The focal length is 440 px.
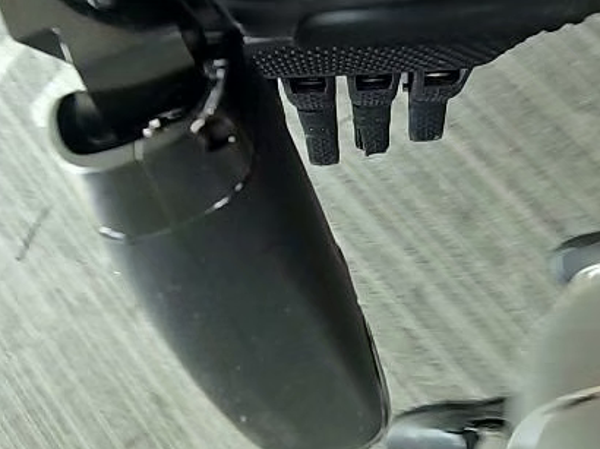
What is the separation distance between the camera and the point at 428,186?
1.779 ft

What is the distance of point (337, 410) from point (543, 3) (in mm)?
89

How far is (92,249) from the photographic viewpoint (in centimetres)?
68.7

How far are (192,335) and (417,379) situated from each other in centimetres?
53.4

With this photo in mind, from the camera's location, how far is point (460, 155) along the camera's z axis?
53.0 cm

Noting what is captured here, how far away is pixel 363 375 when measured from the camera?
0.100 meters

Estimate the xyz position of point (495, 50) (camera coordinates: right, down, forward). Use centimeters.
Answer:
(3.0, -2.7, 6.4)

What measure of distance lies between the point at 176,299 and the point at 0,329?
0.818 metres

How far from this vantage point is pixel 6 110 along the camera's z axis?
721 mm

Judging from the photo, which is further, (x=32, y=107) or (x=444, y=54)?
(x=32, y=107)

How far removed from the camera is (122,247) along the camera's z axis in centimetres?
6.9

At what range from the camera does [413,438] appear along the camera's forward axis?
554 mm

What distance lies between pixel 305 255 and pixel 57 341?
29.57 inches

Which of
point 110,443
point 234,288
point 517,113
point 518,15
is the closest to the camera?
point 518,15

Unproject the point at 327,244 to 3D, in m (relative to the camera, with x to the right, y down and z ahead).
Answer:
(0.005, 0.004, 0.086)

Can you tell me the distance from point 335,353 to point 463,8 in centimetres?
6.7

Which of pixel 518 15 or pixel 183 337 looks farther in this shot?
pixel 183 337

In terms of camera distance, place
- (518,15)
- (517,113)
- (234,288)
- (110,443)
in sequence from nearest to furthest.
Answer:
(518,15) < (234,288) < (517,113) < (110,443)

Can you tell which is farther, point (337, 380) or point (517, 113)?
point (517, 113)

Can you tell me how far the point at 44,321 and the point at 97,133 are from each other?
0.765 metres

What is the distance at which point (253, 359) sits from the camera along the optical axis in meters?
0.087

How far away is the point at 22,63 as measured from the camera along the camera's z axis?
70.9 cm

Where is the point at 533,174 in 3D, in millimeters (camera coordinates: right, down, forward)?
(280, -60, 509)
